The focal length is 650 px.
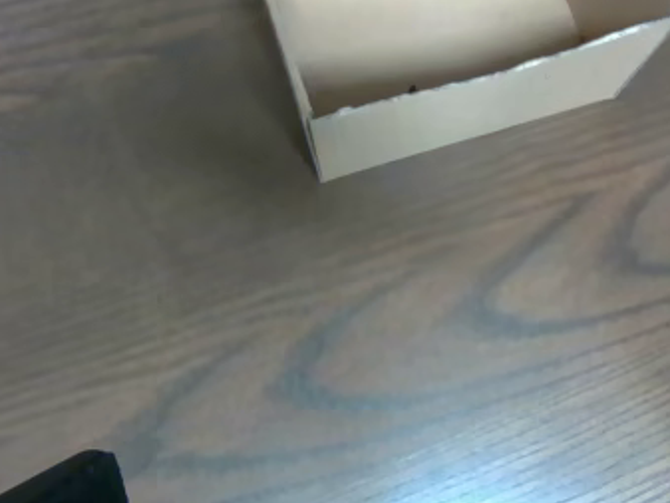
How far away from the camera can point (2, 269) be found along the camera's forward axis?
0.39m

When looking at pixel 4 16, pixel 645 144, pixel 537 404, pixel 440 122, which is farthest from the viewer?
pixel 4 16

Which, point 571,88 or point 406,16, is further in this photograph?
point 406,16

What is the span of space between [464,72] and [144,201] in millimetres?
207

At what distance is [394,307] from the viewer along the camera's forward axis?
1.220ft

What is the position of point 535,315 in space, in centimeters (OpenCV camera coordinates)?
(11.8, 3.7, 36.6)

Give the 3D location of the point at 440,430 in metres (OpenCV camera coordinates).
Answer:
(0.060, 0.101, 0.357)

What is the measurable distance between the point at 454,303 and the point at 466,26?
0.17m

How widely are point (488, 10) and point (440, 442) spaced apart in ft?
0.88

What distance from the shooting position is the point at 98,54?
0.41 metres

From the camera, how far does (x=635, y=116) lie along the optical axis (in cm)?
38.5

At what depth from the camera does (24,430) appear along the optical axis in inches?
14.65

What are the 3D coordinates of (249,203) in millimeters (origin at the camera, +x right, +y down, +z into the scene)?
(-48, -28, 389)

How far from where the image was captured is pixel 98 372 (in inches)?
14.78

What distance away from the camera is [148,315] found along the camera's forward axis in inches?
14.95

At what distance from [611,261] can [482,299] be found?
8.2cm

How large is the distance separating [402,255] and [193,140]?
0.466 feet

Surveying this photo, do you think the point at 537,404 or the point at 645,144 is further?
the point at 645,144

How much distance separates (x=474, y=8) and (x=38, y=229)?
29.4 centimetres

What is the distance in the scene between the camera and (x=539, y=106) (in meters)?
0.36

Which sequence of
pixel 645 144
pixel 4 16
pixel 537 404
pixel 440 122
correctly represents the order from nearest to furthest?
1. pixel 440 122
2. pixel 537 404
3. pixel 645 144
4. pixel 4 16

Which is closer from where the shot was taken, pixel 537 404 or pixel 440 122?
pixel 440 122

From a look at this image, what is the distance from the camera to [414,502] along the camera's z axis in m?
0.35
